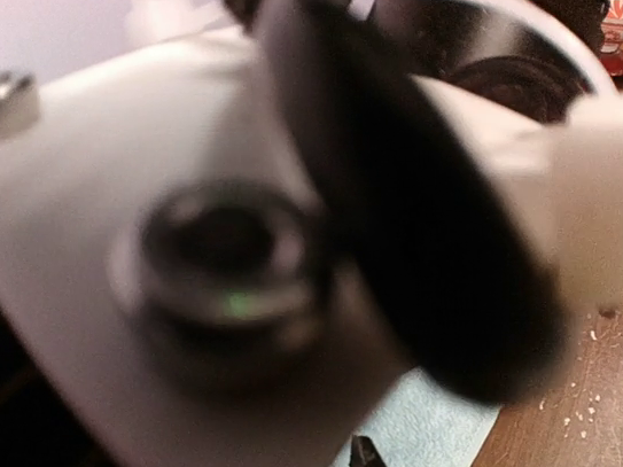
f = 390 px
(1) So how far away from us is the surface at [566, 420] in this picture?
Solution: 16.7 cm
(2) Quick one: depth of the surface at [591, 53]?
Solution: 6.5 cm
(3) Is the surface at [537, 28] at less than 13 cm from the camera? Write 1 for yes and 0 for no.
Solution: 1
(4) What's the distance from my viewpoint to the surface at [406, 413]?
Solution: 20.2 cm
